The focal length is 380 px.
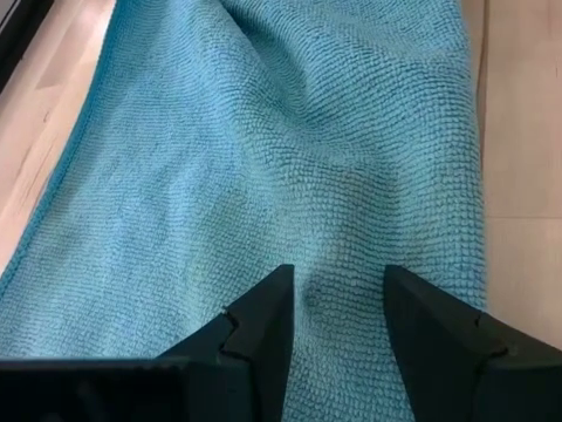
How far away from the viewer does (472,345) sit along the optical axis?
2.36 inches

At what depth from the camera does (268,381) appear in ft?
0.23

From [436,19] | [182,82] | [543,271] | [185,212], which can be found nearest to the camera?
[543,271]

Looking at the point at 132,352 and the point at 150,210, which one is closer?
the point at 132,352

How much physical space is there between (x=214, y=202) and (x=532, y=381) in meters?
0.12

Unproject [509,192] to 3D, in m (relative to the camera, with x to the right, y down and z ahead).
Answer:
(0.065, -0.005, 0.103)

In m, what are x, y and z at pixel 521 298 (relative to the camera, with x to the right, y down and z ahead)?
(0.061, 0.022, 0.092)

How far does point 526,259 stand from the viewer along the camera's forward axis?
94 millimetres

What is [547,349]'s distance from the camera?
58 millimetres

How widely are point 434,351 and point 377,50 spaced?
10.0cm

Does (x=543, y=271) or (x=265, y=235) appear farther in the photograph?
(x=265, y=235)

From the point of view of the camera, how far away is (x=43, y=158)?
0.24m

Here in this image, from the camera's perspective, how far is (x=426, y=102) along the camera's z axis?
0.11 meters

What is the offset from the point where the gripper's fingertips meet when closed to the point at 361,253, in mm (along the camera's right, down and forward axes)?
(6, -7, 1)

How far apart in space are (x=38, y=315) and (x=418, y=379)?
0.565 feet

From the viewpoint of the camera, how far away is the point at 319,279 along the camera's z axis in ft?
0.36

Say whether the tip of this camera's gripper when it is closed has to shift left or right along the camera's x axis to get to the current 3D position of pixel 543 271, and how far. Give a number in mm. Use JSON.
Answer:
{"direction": "right", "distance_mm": 50}

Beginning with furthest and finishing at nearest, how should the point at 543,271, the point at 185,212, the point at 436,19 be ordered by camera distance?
1. the point at 185,212
2. the point at 436,19
3. the point at 543,271

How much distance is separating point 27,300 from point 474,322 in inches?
7.77

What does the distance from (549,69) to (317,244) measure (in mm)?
89

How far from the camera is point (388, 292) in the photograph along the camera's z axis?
9.9 cm

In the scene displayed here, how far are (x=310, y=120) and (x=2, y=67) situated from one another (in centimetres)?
31.5

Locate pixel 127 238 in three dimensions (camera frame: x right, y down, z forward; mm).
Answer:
(-67, 12, 170)

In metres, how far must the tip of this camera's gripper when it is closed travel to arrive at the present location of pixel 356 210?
0.02

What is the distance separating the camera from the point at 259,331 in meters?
0.07

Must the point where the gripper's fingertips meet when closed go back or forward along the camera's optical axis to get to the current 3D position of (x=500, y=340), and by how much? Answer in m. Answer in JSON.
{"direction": "back", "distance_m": 0.048}

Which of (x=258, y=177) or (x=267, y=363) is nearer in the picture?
(x=267, y=363)
